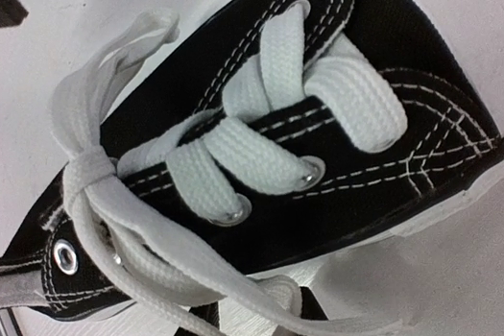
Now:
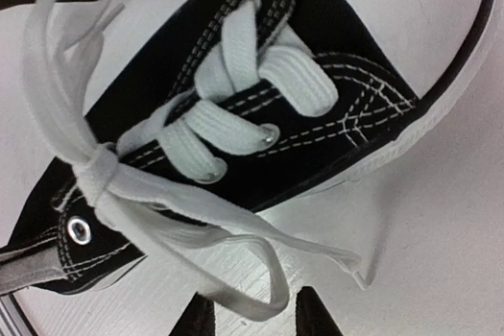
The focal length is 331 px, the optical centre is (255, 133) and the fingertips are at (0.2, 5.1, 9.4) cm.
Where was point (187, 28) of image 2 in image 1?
[220, 36]
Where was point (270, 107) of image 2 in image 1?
[316, 133]
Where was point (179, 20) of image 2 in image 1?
[211, 27]
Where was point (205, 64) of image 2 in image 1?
[237, 77]
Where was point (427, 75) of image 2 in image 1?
out of view
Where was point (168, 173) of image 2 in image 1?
[172, 207]
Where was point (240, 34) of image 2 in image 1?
[283, 39]
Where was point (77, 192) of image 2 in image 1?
[63, 212]
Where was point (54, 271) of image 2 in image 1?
[38, 296]
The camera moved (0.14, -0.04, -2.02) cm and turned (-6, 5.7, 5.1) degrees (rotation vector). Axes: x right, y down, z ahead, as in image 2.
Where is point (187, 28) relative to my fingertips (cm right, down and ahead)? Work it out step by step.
Match in image 1: (220, 36)
Lens distortion: too large to triangulate
Estimated depth ≈ 11.1 cm
Right of the camera ≈ -2.4 cm
Down from the camera ≈ -3.7 cm
Offset = (right, down, depth) − fingertips = (-2.4, -3.7, 11.1) − (0.2, 5.1, 9.4) = (-2.6, -8.8, 1.7) cm
Is that point where the fingertips would close? no
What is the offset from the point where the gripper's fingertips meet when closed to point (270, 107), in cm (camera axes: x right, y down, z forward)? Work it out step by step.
Match in image 1: (316, 133)
Lens distortion: small
With the camera's turn undone = (316, 133) rotated by (6, -5.7, -5.1) degrees = (281, 95)
Parallax in y = 95 − 107 = -12 px
Pixels from centre = 95 − 133 = -38 px
Depth = (focal length × move down − pixels from centre × move ahead) / parallax = (331 × (-0.04) − (-38) × (-2.02)) / (-12) = (-13.24 − 76.76) / (-12) = -90 / (-12) = 7.5 cm
Right of the camera = (x − centre x) × depth / focal length = (270 − 255) × 7.5 / 331 = 0.3 cm
Down from the camera = (y − centre y) × depth / focal length = (107 − 133) × 7.5 / 331 = -0.6 cm
Offset = (right, down, depth) − fingertips = (0.3, -0.6, 7.5) − (0.2, 5.1, 9.4) = (0.1, -5.7, -1.9) cm
Is that point where the fingertips would close? no
